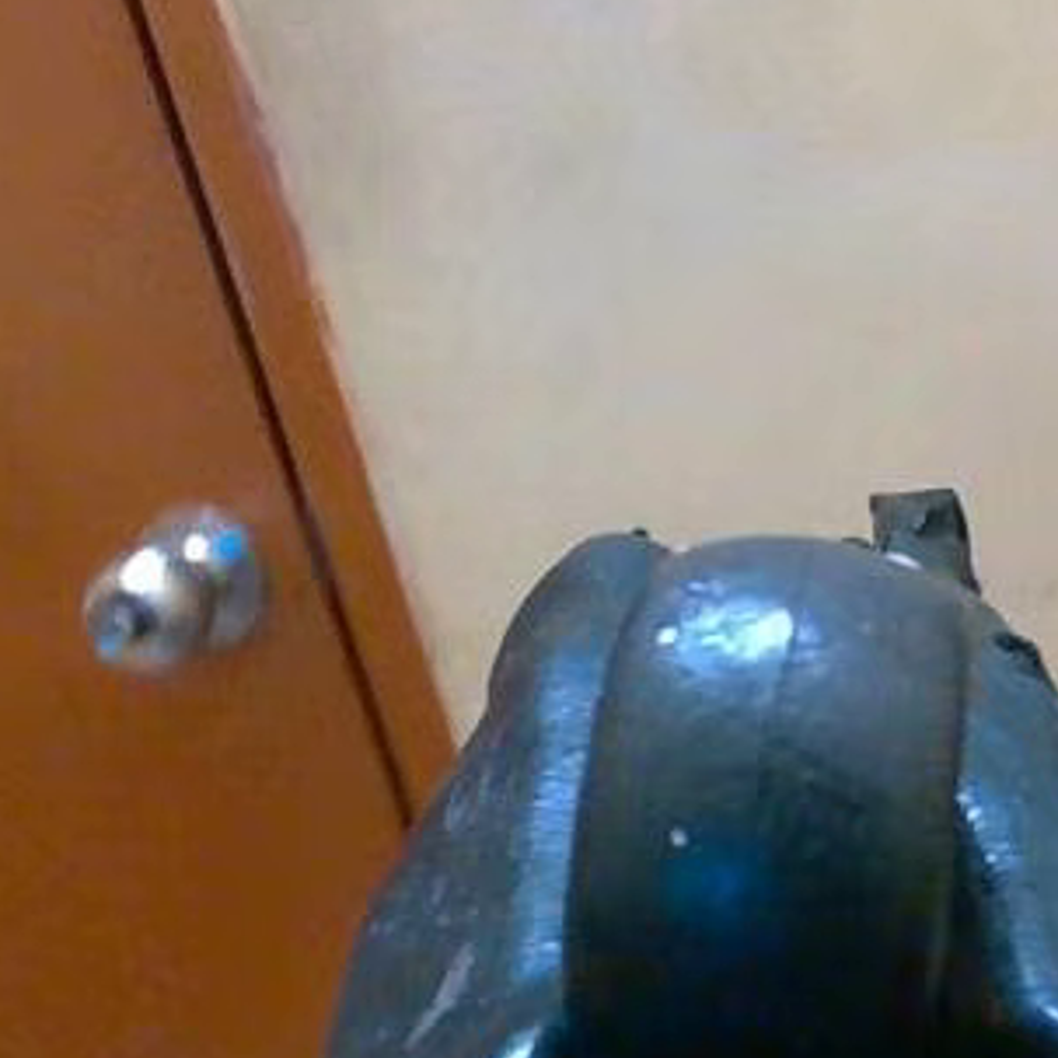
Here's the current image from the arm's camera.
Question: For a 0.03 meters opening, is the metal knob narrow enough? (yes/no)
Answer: No.

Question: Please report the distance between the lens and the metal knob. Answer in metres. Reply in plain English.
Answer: The camera sees the metal knob at a depth of 0.584 meters.

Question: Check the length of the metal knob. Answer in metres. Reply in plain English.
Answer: Measured end to end, the metal knob is approximately 0.079 meters.

